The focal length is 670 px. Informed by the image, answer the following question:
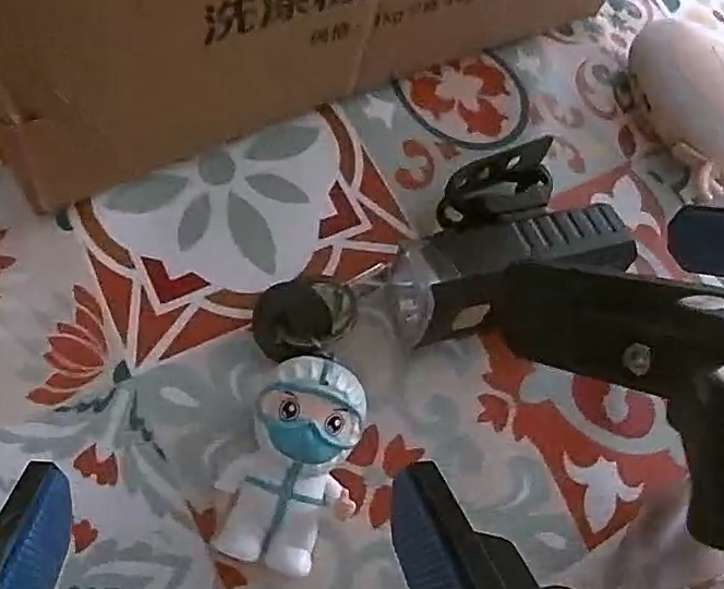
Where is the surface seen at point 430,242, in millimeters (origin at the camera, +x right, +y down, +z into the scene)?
(18, -13, 171)

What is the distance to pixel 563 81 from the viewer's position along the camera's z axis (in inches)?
9.53

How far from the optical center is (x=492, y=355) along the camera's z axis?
0.191 m

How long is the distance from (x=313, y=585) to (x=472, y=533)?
2.98 inches

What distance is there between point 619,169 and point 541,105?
3.7 centimetres

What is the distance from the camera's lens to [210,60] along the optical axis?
0.508 feet

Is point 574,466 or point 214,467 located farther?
point 574,466

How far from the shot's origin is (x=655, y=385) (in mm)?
97

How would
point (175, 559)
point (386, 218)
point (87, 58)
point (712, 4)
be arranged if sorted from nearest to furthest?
1. point (87, 58)
2. point (175, 559)
3. point (386, 218)
4. point (712, 4)

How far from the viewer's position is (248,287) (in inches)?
7.21

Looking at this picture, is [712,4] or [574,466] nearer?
[574,466]

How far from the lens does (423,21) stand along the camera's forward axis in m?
0.191

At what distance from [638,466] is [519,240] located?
0.079 meters

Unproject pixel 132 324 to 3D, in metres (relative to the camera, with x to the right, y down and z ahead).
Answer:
(-0.061, 0.008, 0.172)

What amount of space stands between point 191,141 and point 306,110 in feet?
0.131

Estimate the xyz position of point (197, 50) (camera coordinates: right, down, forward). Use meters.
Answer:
(-0.037, -0.059, 0.149)

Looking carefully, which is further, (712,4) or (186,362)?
(712,4)

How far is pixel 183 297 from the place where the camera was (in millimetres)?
178

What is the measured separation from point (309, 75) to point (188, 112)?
3.8 centimetres

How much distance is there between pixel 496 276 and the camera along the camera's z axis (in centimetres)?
17.1

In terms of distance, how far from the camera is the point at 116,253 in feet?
0.585

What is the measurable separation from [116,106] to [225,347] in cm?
6.9

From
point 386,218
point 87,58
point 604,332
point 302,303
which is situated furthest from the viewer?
point 386,218
